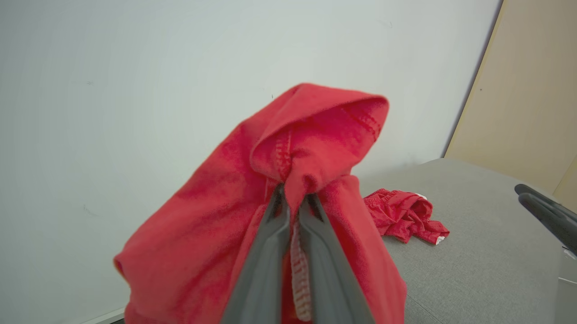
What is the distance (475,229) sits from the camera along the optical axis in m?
0.527

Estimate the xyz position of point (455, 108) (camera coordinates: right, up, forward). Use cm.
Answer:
(99.7, 37.9, 127.1)

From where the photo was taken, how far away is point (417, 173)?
2.706ft

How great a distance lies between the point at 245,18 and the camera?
1.511 ft

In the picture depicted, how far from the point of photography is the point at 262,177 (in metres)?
0.106

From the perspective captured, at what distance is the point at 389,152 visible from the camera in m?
1.017

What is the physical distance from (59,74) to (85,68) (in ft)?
0.121

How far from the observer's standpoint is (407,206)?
478 mm

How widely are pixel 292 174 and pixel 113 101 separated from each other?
44.8 centimetres

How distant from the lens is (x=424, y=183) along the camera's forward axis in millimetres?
738

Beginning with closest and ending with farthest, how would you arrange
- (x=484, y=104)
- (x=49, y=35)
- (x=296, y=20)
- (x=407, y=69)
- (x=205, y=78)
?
(x=49, y=35), (x=205, y=78), (x=296, y=20), (x=407, y=69), (x=484, y=104)

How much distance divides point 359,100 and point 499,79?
1.569 metres

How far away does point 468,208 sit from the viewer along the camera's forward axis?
607mm

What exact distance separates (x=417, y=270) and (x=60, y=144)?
27.26 inches

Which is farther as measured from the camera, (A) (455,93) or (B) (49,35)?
(A) (455,93)

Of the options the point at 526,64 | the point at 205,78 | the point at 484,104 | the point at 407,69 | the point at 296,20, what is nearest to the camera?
the point at 205,78

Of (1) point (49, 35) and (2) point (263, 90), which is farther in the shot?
(2) point (263, 90)

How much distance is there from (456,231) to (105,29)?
32.15 inches

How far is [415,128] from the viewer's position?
107.6 centimetres

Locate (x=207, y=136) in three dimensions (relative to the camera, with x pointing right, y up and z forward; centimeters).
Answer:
(-18.8, 8.2, 51.1)

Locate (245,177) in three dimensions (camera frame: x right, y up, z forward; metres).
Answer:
(-0.020, -0.003, 0.107)

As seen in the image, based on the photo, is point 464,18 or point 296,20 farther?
point 464,18

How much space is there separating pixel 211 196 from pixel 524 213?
89.5 centimetres
